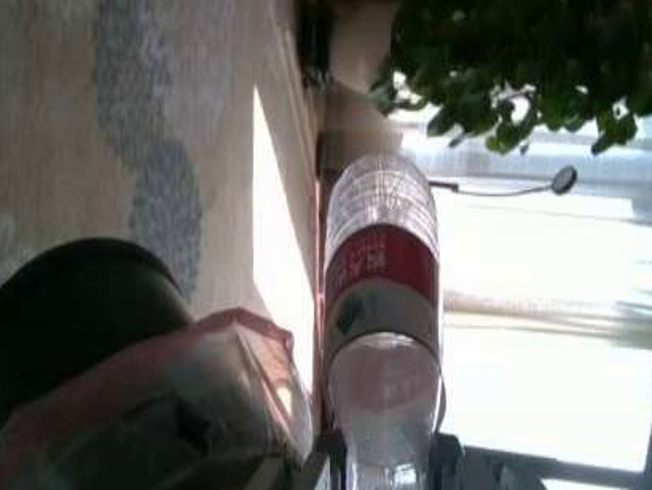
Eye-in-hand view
Q: From this vantage point, how far off is pixel (228, 168)?
A: 1.66m
Q: How far does the camera sit from the trash bin at (66, 329)?
A: 0.49m
Q: What's the camera depth reading for pixel (558, 275)?
A: 3.07m
Q: the camera and pixel (520, 43) more than 5m apart? Return a boolean.
A: False
Q: How far off is the trash bin at (66, 329) from pixel (217, 10)?
A: 1.17m
Q: What's the distance from my viewpoint to pixel (538, 350)?
A: 3.39m
Q: Distance, pixel (308, 280) to pixel (520, 43)?
A: 1.41m
Q: Identify the one closer to the camera: pixel (308, 280) or pixel (217, 10).
A: Pixel (217, 10)
